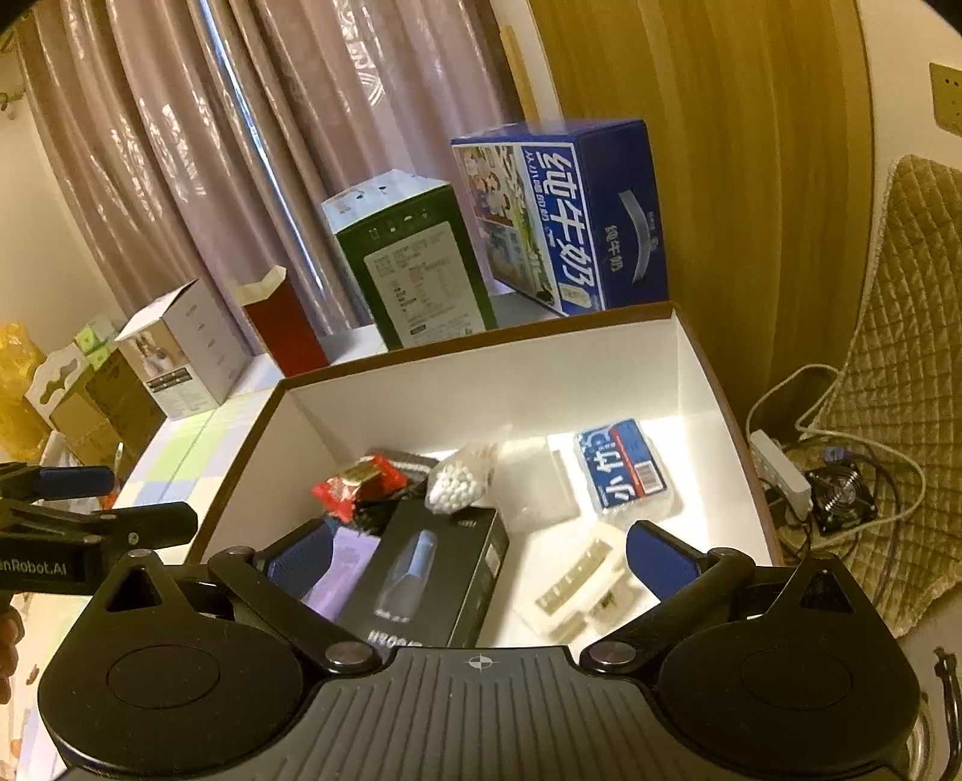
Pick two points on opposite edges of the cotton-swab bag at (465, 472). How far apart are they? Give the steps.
Actual span ≈ 3.6 cm
Edge pixels: (453, 453), (481, 497)
Span in pixels = √((481 - 453)² + (497 - 453)²) = 52 px
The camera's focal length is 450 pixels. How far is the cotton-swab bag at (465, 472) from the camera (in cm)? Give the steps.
Distance = focal length × actual span / span in pixels = 450 × 3.6 / 52 = 31.2 cm
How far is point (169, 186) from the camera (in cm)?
118.4
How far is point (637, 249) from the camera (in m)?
0.41
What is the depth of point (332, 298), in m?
1.50
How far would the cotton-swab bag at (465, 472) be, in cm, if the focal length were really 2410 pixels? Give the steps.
Distance = focal length × actual span / span in pixels = 2410 × 3.6 / 52 = 166.8 cm
